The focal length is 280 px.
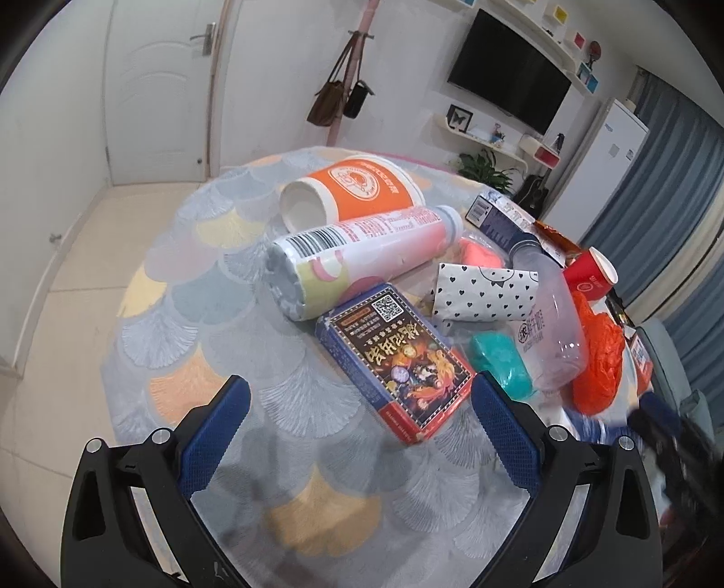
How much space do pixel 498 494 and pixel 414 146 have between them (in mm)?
1969

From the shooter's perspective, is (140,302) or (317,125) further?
(317,125)

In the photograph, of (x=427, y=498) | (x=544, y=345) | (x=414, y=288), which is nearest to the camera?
(x=427, y=498)

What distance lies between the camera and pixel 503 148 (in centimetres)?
180.5

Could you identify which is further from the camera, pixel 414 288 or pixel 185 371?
pixel 414 288

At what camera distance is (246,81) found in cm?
106.9

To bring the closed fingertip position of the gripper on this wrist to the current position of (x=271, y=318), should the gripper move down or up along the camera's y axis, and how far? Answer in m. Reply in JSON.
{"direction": "up", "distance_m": 0.023}

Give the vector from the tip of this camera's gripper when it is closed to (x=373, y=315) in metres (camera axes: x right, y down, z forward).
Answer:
(0.006, -0.026, 0.039)

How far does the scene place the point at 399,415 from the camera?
0.135 metres

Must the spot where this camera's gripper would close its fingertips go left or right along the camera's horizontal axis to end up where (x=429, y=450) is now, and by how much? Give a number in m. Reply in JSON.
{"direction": "right", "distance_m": 0.038}

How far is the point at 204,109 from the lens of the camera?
43.05 inches

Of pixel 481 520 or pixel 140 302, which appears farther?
pixel 140 302

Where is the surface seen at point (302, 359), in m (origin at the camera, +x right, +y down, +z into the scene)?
(-0.035, 0.034, 0.155)

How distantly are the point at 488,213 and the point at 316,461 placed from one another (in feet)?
0.977

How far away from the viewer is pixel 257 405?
13.1 centimetres

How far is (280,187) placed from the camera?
252mm

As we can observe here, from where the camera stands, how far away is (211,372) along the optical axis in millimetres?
134

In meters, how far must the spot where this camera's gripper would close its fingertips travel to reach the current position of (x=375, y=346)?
0.028

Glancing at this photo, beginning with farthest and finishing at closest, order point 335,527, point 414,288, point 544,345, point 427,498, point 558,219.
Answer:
point 558,219, point 414,288, point 544,345, point 427,498, point 335,527

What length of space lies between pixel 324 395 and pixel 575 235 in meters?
2.972

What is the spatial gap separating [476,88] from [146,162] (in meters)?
2.161

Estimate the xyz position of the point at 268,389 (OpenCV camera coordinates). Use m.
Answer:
(-0.051, 0.048, 0.139)

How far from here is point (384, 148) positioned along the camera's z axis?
1655 mm

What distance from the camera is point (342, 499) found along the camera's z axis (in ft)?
0.374

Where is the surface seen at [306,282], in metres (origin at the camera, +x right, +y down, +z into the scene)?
(-0.028, -0.009, 0.138)

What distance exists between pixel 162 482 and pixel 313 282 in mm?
113

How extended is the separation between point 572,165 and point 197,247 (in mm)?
3021
